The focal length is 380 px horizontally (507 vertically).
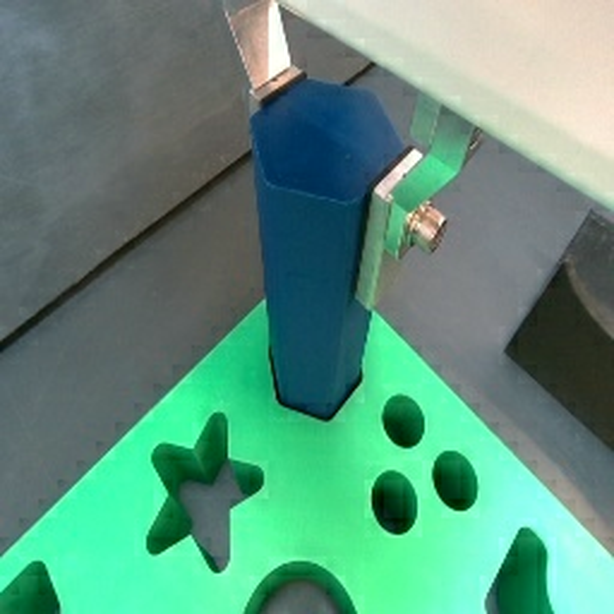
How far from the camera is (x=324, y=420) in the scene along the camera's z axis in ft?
0.62

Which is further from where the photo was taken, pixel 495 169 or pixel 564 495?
pixel 495 169

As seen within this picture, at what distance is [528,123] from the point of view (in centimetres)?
6.7

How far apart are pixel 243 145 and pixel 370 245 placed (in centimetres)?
26.3

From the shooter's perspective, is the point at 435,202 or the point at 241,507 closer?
the point at 241,507

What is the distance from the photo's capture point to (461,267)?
0.979 ft

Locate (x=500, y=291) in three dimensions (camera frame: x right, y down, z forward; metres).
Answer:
(0.155, -0.011, 0.288)

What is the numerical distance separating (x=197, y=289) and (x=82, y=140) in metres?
0.12

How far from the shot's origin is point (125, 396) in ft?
0.81

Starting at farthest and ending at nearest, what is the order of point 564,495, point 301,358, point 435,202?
point 435,202
point 564,495
point 301,358

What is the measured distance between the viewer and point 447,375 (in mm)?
256

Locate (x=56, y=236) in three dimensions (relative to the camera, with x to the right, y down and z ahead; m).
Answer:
(-0.177, -0.040, 0.271)

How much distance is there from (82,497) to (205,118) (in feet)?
0.80

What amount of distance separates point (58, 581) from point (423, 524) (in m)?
0.16

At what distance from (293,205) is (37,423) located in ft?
0.74

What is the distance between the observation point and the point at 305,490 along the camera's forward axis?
175mm

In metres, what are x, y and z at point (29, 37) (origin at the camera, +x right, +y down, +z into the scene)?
(-0.182, -0.138, 0.251)

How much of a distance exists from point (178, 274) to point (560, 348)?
0.871 ft

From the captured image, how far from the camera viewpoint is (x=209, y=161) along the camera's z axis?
33.1 centimetres

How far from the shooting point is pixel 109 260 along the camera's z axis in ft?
0.98

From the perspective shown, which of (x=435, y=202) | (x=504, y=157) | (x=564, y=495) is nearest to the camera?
(x=564, y=495)

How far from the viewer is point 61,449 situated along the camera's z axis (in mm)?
231
